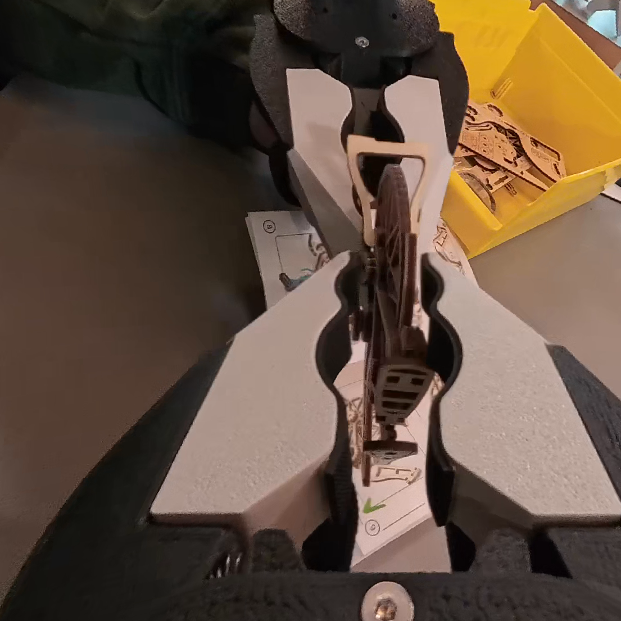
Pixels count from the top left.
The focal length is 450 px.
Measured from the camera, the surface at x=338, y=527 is 20 centimetres away.
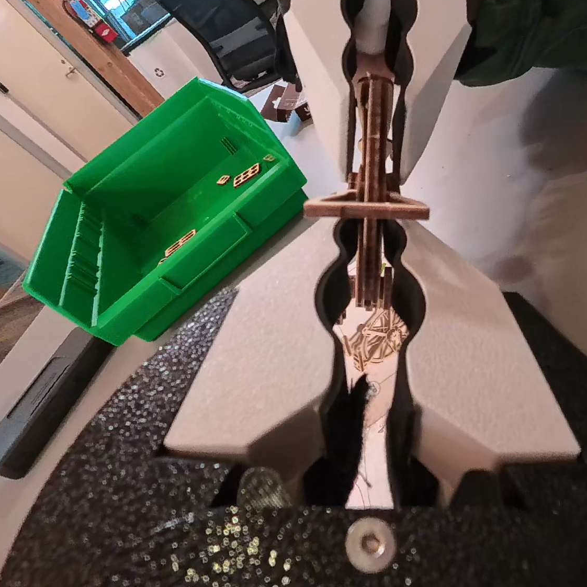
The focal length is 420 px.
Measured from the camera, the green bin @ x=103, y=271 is 44 centimetres away.
